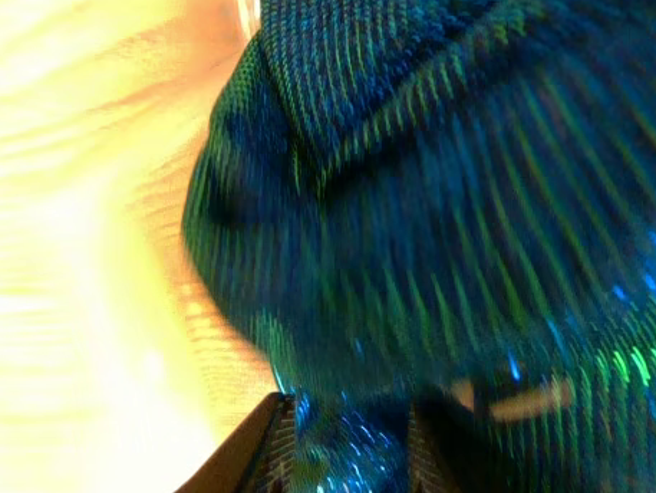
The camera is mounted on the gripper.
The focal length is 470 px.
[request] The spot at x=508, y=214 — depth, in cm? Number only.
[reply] 13.5
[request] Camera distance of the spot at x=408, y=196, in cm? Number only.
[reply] 13.8
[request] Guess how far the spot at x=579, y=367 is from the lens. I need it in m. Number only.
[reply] 0.157
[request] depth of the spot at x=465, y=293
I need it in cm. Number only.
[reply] 14.0
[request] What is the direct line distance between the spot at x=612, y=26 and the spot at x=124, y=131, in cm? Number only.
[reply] 14.8
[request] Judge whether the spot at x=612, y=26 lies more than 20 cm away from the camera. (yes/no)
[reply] No
